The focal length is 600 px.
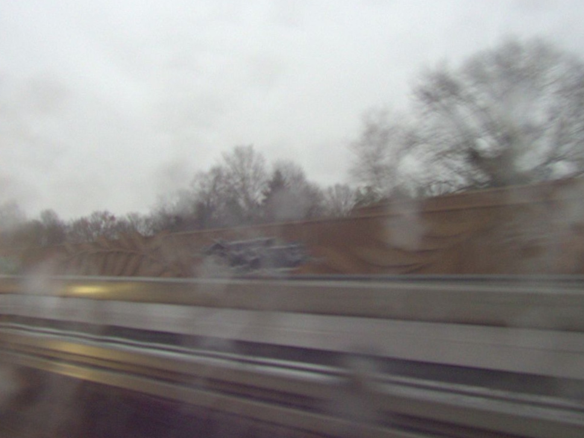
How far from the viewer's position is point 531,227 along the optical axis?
62.3ft

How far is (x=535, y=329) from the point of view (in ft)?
9.10

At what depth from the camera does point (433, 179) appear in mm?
44967

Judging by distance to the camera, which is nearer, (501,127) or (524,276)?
(524,276)

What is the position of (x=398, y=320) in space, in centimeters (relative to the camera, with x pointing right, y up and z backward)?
(57, -53, -324)

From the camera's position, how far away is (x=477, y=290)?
17674 millimetres

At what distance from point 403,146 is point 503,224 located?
2222cm

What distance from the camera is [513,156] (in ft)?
131

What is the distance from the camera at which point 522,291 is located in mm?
16887

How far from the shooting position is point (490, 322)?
294 centimetres

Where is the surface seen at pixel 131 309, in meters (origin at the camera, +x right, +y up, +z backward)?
(-1.30, -0.71, -4.74)

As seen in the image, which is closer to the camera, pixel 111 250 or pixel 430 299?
pixel 430 299

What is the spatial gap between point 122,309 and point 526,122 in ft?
113

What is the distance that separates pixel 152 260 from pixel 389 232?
61.4 ft

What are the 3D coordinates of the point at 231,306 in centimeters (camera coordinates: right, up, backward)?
(-41, -57, -399)

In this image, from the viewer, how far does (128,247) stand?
39.5m

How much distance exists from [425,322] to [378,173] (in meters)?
42.3

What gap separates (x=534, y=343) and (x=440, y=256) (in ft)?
62.3

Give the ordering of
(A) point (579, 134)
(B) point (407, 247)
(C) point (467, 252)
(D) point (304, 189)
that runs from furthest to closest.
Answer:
(D) point (304, 189) → (A) point (579, 134) → (B) point (407, 247) → (C) point (467, 252)

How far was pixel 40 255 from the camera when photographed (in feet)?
174

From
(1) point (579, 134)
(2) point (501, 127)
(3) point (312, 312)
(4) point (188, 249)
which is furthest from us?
(1) point (579, 134)

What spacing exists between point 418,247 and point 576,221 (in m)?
5.53

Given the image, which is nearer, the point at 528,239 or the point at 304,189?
the point at 528,239
